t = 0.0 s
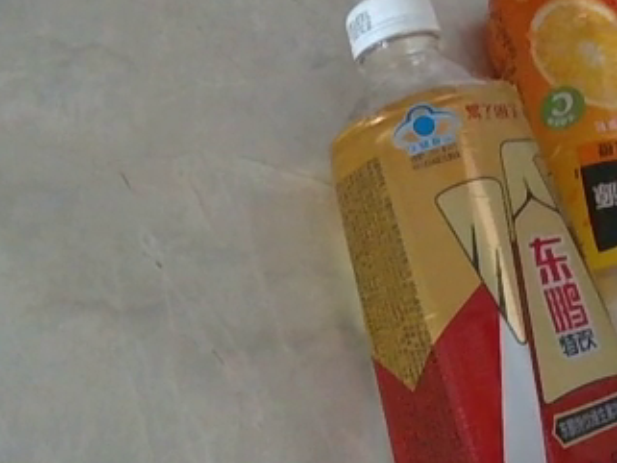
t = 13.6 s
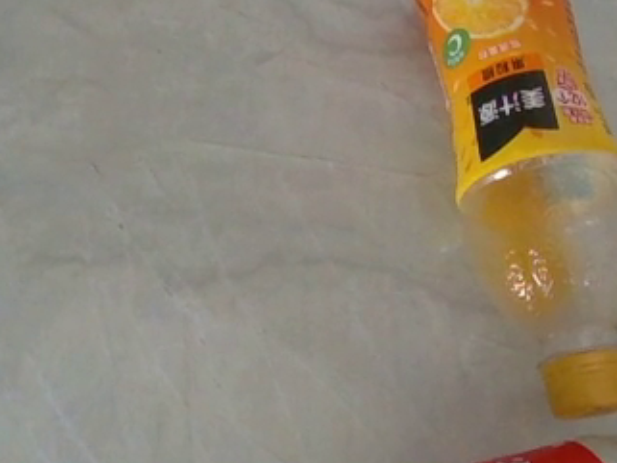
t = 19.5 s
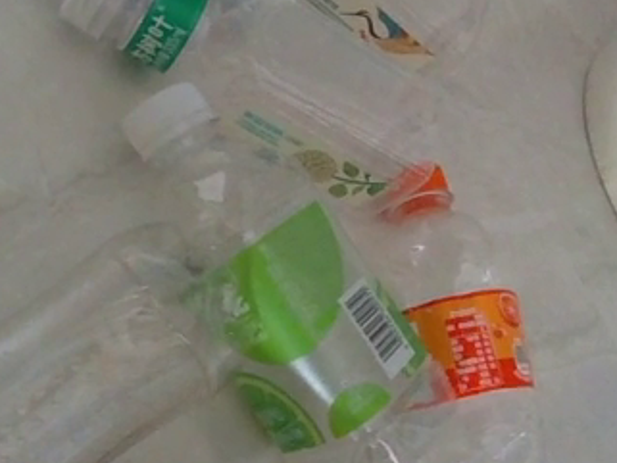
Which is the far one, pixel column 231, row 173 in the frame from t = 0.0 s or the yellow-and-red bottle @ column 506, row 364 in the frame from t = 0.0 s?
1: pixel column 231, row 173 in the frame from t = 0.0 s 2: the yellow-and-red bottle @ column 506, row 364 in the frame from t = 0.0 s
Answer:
1
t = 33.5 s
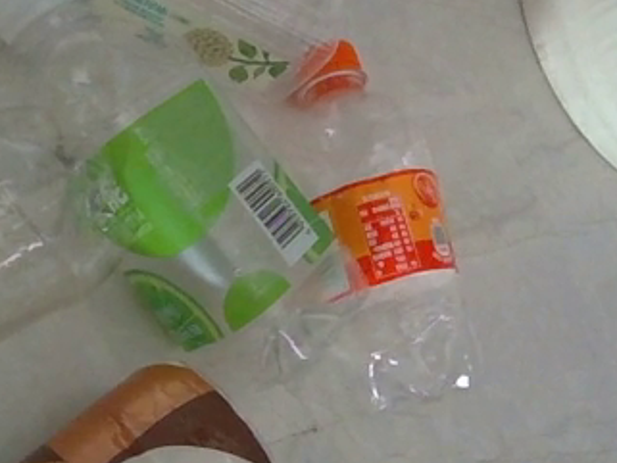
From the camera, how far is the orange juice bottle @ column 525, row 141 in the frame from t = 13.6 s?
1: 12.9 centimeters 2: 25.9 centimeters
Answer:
2
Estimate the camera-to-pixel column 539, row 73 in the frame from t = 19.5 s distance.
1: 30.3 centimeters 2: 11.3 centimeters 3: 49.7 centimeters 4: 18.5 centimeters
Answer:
3
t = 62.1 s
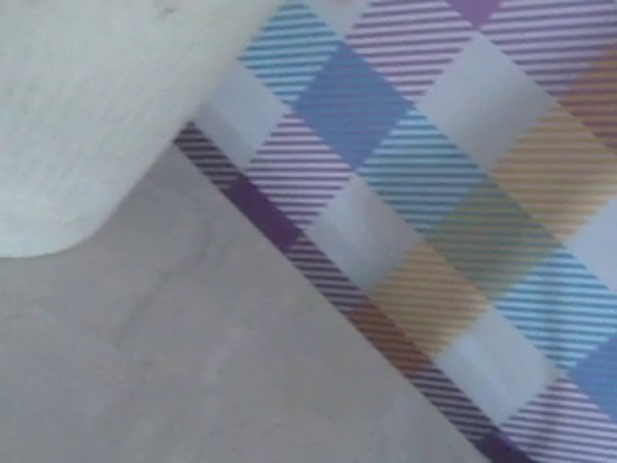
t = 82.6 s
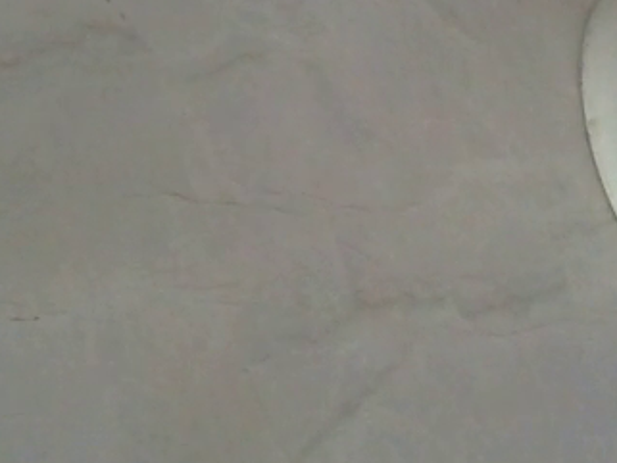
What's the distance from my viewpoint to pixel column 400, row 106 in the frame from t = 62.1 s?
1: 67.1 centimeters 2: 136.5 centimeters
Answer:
1
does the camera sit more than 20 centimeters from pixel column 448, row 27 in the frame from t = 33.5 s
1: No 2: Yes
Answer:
2
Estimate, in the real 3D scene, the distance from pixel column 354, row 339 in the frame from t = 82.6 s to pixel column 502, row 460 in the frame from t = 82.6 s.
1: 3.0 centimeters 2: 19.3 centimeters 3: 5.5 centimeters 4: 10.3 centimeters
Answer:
4
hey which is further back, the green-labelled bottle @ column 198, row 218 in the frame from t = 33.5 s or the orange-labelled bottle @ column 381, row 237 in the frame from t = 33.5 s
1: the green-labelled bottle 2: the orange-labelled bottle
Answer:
2
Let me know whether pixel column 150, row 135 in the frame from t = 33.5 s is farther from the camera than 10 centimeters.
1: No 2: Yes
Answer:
2
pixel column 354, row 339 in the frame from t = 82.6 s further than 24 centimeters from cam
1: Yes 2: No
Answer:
1
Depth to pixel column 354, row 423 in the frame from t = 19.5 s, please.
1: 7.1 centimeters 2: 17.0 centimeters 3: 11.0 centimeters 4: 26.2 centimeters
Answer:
4
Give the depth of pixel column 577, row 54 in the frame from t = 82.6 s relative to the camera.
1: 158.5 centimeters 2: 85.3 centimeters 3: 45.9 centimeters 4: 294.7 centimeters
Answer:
3
